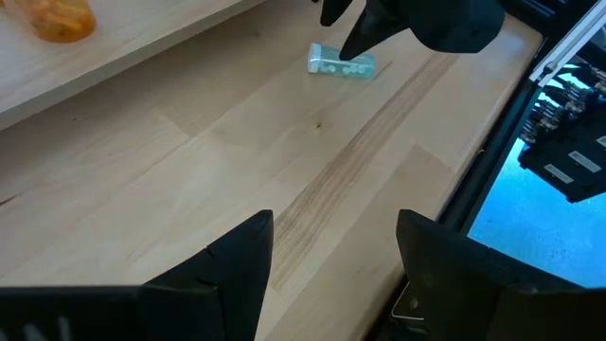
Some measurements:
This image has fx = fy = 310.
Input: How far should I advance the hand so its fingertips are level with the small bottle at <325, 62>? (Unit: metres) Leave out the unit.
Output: 0.211
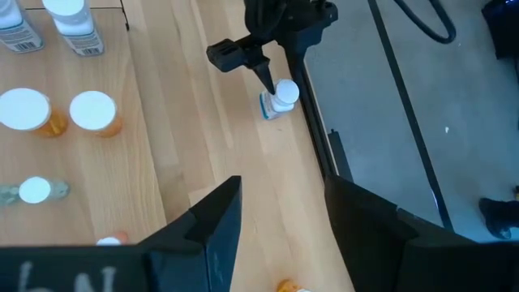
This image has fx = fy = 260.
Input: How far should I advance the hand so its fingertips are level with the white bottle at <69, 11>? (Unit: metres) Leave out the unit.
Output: 0.218
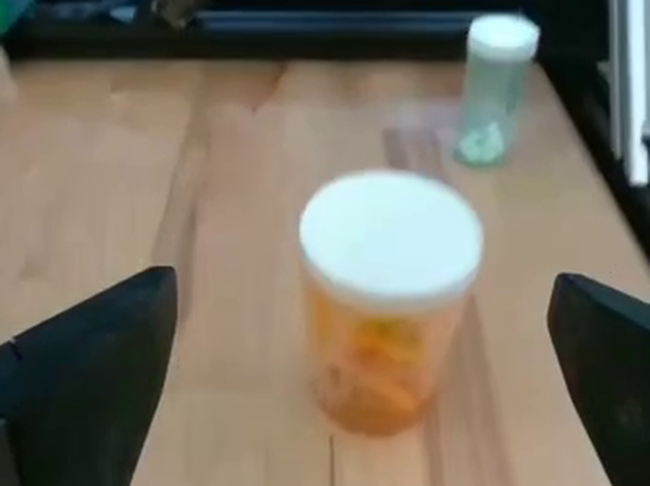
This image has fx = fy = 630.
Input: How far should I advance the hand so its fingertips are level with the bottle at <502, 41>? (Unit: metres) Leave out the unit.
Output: 0.150
